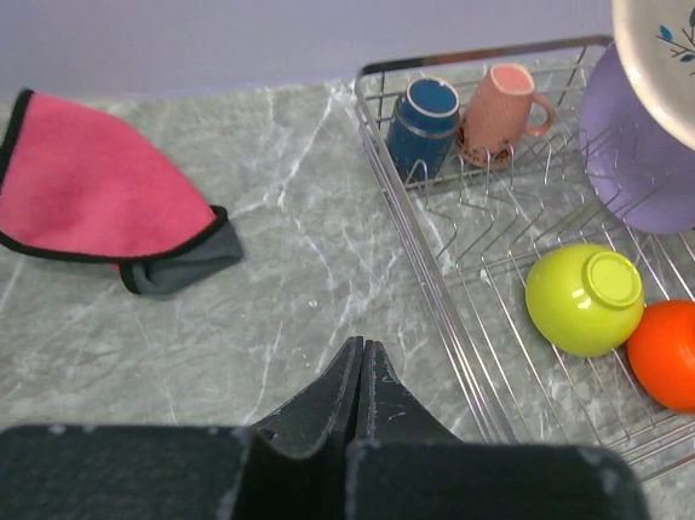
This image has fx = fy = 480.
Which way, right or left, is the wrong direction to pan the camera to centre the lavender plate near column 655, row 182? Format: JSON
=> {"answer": "left"}
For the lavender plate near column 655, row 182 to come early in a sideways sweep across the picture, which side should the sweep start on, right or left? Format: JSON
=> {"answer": "right"}
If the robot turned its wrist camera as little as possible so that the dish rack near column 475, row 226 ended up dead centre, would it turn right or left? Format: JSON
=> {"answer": "right"}
